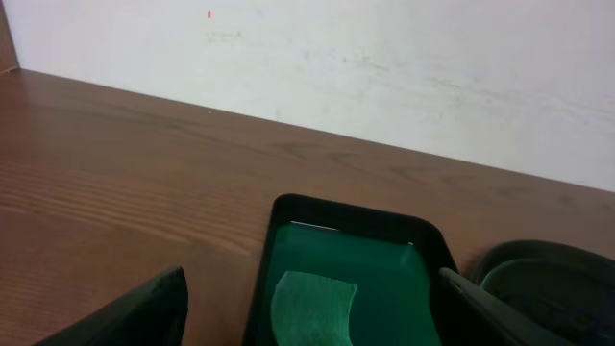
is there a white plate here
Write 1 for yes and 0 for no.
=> 0
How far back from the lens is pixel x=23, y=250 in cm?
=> 26.8 cm.
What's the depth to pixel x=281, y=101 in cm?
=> 59.3 cm.
